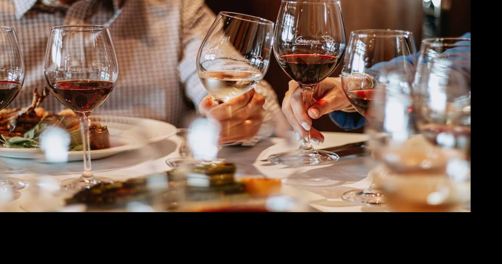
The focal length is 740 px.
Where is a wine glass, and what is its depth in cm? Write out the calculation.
Pixel: (373, 76)
Edge pixels: (358, 203), (382, 30)
Size in pixels = sqrt((382 - 358)^2 + (203 - 30)^2) = 175 px
Physical size: about 21.0 cm
Distance from the camera = focal length * physical size / size in pixels = 740 * 21.0 / 175 = 88.8 cm
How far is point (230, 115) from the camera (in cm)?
117.3
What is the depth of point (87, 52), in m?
0.924
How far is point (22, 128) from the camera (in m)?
1.096
